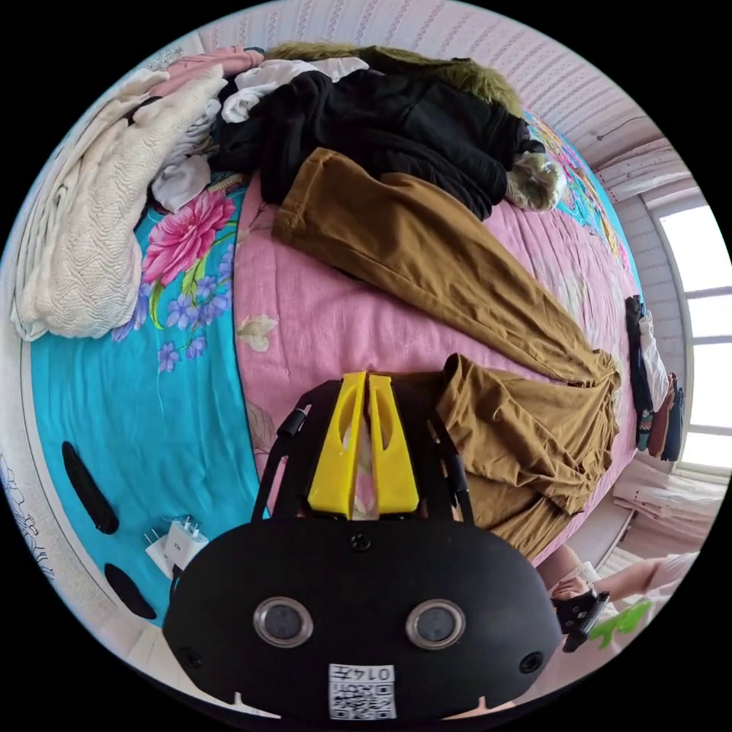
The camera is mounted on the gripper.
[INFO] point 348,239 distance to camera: 15.5 centimeters
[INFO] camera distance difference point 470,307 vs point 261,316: 2.6 centimeters
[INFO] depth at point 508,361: 21.8 centimeters
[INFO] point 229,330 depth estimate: 16.4 centimeters
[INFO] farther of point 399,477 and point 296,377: point 296,377
